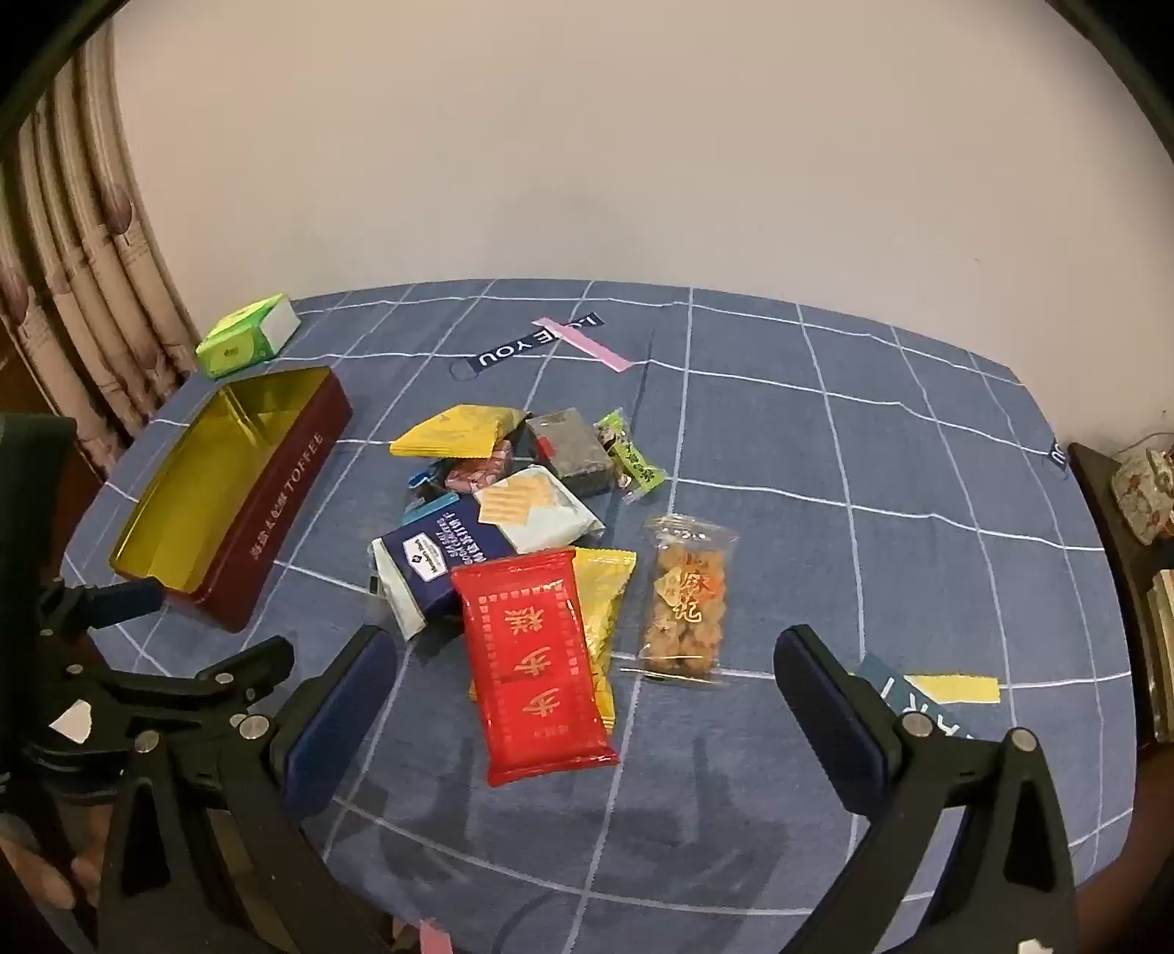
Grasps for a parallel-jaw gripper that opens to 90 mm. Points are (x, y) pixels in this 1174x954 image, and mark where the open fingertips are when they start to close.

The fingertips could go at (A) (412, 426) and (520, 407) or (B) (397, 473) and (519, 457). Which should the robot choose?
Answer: B

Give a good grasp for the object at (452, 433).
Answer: [[406, 461], [517, 470]]

